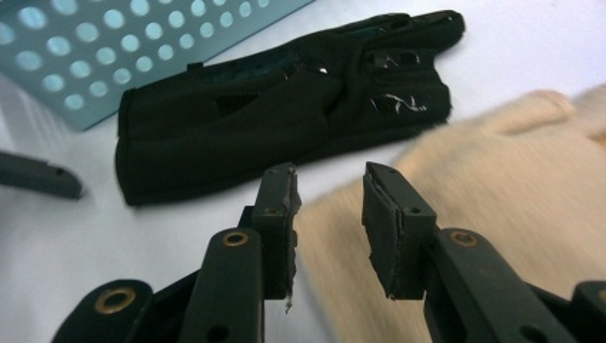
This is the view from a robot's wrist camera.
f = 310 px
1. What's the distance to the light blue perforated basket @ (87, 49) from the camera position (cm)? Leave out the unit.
16.5
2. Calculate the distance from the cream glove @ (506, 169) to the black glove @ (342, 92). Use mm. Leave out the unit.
88
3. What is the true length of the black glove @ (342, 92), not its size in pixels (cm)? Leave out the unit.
17.9
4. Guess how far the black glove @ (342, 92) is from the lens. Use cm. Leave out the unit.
17.1
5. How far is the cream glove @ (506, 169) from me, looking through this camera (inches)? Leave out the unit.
4.8
